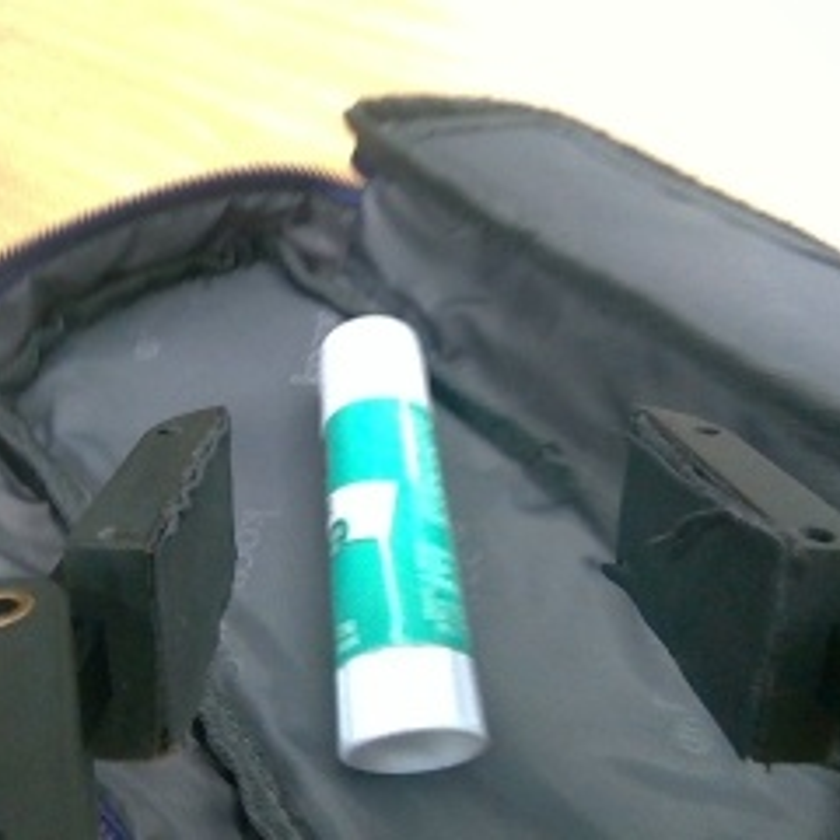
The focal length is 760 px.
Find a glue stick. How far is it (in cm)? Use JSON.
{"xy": [404, 565], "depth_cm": 14.0}
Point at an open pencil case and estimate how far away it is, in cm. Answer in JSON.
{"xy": [743, 369], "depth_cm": 15.0}
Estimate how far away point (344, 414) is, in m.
0.17
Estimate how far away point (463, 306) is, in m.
0.20
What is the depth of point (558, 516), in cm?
17.1
